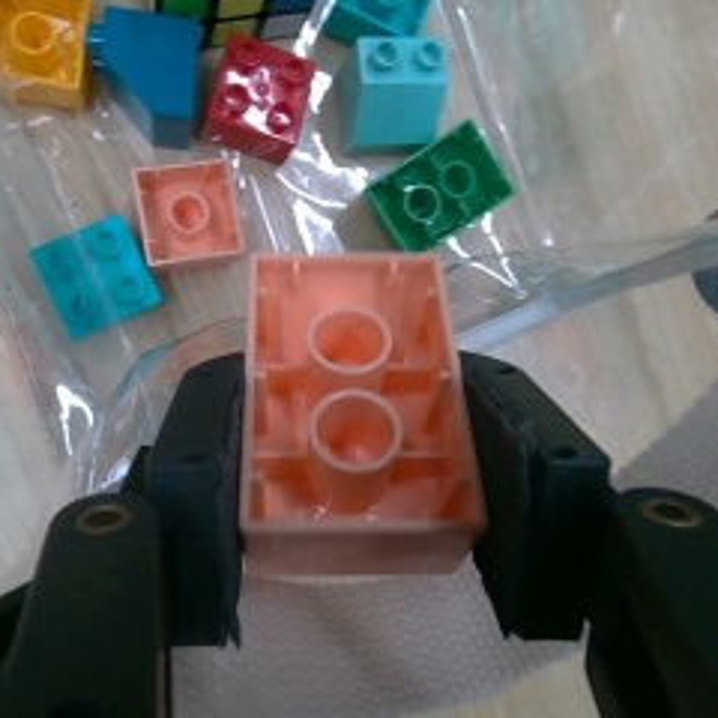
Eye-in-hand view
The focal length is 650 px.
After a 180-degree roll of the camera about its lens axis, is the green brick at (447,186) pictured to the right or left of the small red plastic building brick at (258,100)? left
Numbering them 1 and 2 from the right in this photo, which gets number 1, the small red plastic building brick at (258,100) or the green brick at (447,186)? the green brick
